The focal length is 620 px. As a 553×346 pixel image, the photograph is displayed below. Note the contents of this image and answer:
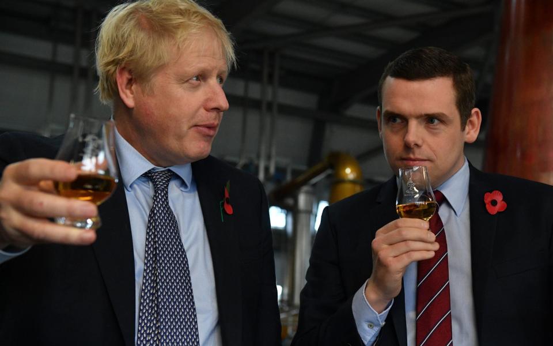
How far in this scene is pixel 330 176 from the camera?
11.6m

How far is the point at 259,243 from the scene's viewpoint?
88.1 inches

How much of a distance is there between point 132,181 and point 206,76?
0.43m

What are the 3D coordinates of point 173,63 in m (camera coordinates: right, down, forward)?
(-0.34, -0.36, 2.04)

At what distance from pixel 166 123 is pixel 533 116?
2148mm

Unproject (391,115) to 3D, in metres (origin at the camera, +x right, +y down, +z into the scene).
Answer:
(0.40, -0.20, 2.14)

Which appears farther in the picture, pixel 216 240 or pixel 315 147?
pixel 315 147

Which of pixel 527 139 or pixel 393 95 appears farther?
pixel 527 139

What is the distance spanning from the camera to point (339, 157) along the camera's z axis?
8695 millimetres

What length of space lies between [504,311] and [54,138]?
1555mm

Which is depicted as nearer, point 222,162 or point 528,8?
point 222,162

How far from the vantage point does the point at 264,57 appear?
9406 millimetres

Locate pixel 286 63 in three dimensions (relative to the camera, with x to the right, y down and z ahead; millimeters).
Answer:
(155, -1782, 10047)

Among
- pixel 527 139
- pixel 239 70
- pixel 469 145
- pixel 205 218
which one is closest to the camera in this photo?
pixel 205 218

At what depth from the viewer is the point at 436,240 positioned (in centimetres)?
207

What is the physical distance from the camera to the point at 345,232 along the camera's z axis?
2.30 meters

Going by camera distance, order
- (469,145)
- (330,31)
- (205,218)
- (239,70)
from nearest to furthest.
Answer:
(205,218), (330,31), (239,70), (469,145)

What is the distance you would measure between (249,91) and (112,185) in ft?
29.3

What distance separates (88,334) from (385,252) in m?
0.88

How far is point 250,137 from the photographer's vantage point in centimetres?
1027

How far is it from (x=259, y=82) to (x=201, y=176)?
26.1 feet

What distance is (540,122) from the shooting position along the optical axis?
3.25 m

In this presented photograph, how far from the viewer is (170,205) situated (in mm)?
2090
